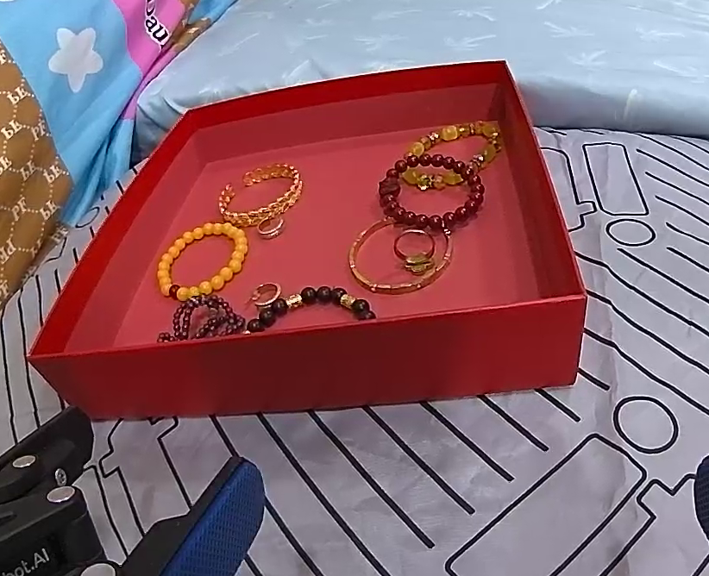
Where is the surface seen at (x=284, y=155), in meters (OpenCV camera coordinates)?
(-0.054, -0.096, 0.384)

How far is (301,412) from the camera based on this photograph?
21.9 cm

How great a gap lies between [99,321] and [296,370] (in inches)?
5.59

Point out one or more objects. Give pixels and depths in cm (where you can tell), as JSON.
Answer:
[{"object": "dark red bead bracelet", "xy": [432, 190]}, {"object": "thin gold bangle", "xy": [402, 256]}, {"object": "tray", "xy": [323, 368], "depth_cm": 19.6}]

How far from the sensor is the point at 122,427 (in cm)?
23.8

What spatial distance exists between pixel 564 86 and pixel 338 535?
0.31 meters

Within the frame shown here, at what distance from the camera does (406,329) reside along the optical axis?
0.18 metres

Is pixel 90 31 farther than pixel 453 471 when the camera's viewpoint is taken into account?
Yes

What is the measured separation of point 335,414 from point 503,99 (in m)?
0.24

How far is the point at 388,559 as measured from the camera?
0.17m

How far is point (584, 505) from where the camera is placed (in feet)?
0.53

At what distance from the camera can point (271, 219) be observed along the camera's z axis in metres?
0.33

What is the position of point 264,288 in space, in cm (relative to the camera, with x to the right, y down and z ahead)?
(-4.8, 0.0, 28.0)

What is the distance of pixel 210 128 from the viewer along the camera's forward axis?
1.275 ft

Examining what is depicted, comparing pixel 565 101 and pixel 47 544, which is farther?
pixel 565 101

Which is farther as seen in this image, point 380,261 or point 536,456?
point 380,261

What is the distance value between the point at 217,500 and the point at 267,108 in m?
0.33

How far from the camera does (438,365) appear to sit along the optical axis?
0.622ft
